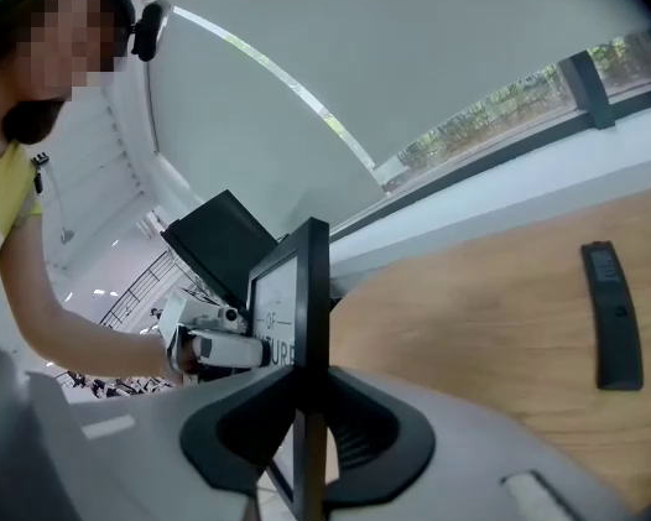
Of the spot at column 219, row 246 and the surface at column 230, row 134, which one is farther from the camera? The surface at column 230, row 134.
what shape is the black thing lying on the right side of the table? long, thin and roughly rectangular
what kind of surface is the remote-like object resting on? it's on a light brown wood-look tabletop.
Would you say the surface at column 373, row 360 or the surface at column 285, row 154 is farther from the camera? The surface at column 285, row 154.
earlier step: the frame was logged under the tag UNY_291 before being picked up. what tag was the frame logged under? it was logged under UNY_291.
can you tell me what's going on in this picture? a black gripper is holding a black-framed sign with lettering on it beside a wooden table, while a person in a yellow top reaches in from the left holding a white and black device.
